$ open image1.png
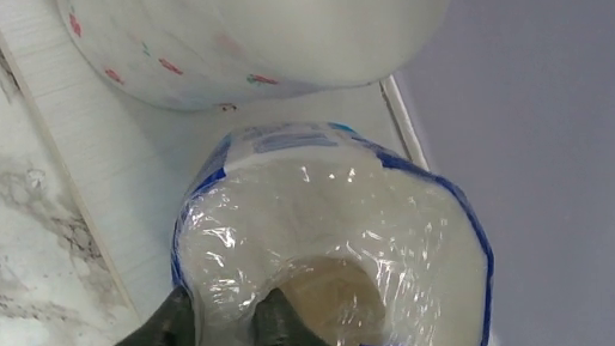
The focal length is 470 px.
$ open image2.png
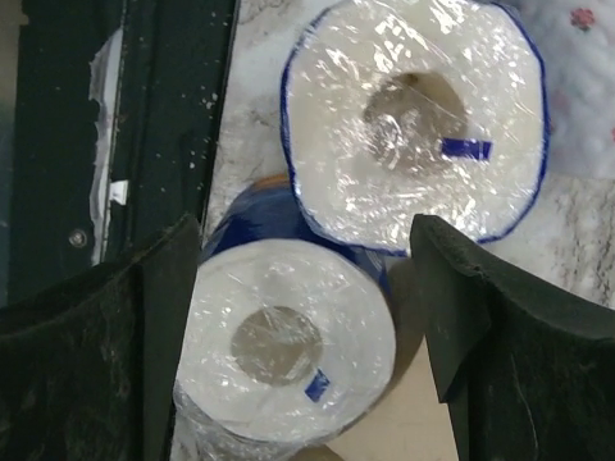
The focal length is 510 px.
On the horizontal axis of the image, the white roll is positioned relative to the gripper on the right.
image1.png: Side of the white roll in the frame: left.
